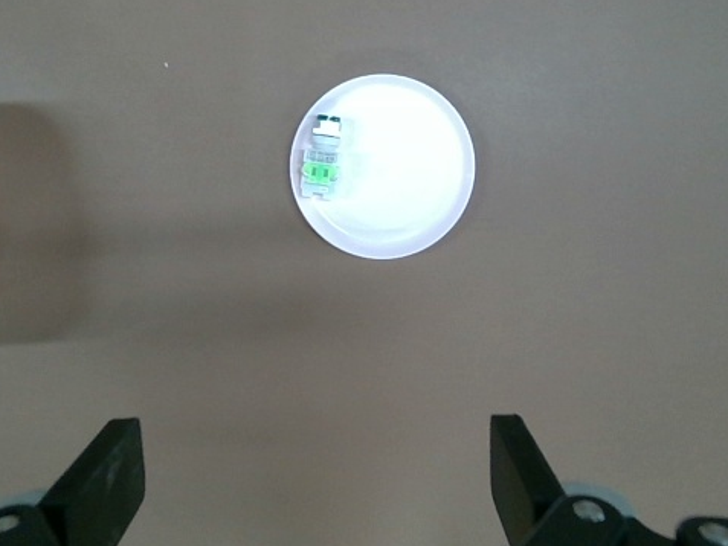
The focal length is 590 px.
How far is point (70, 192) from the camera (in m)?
0.618
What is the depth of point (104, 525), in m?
0.126
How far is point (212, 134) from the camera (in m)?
0.607
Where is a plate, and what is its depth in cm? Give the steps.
Position in the image: (414, 173)
Opposite edges: (289, 167), (475, 167)
Size in the image = 475 - 289 = 186 px
Actual size ≈ 18.7 cm
Depth = focal length · actual size / size in the image = 590 · 18.7 / 186 = 59.3 cm
